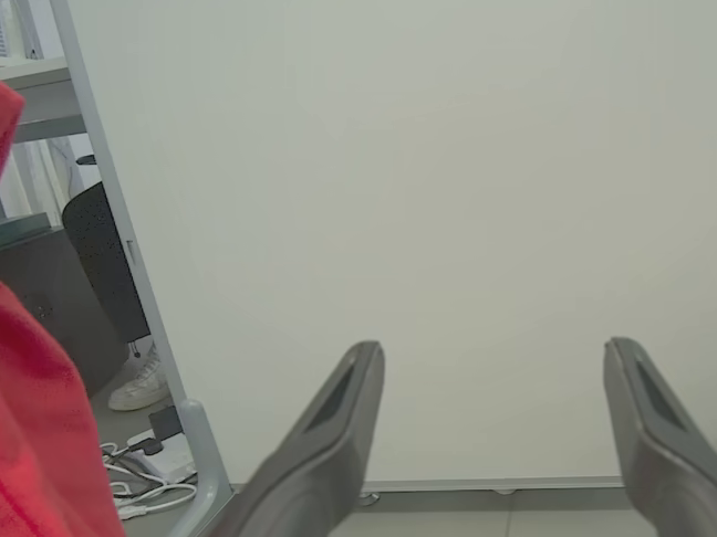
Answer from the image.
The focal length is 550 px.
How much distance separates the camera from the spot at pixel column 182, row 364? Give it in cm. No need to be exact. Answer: Roughly 89 centimeters.
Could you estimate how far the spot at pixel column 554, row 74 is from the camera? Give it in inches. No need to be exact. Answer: Roughly 23 inches.
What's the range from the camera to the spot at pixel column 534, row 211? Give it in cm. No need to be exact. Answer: Roughly 65 centimeters.
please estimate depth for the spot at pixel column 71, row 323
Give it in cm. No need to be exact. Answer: Roughly 158 centimeters.
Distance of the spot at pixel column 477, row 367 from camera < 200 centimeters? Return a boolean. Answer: True
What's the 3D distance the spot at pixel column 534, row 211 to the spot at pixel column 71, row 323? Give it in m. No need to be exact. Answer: Roughly 1.34 meters.
